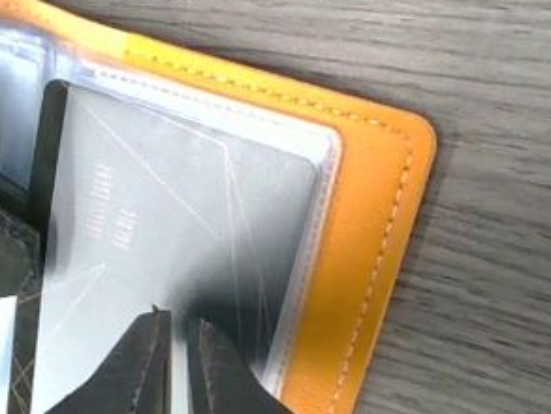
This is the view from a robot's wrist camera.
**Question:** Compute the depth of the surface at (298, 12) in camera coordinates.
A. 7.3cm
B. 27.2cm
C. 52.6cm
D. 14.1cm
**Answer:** D

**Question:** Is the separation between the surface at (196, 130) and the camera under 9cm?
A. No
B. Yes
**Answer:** A

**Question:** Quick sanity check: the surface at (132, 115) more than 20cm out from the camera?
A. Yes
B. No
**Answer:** B

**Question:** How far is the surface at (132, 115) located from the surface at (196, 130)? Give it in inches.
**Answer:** 0.5in

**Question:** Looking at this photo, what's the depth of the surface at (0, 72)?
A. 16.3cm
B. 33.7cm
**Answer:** A

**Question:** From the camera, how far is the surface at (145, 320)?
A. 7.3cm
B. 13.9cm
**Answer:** B

